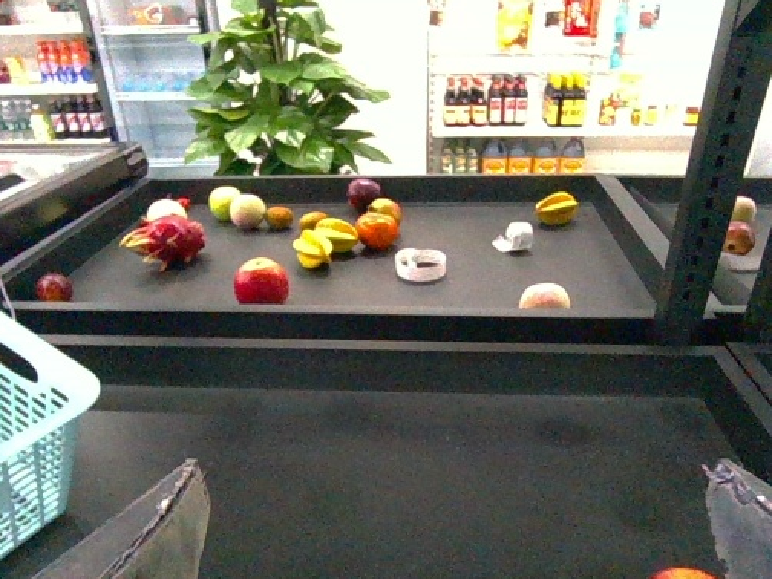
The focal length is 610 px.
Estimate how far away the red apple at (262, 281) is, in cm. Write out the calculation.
True span ≈ 9.1 cm
Opposite edges: (235, 281), (288, 281)
Span in pixels = 288 - 235 = 53 px
Distance = focal length * true span / span in pixels = 610 * 9.1 / 53 = 104.7 cm
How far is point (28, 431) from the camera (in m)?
0.525
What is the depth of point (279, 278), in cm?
106.0
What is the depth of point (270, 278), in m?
1.049
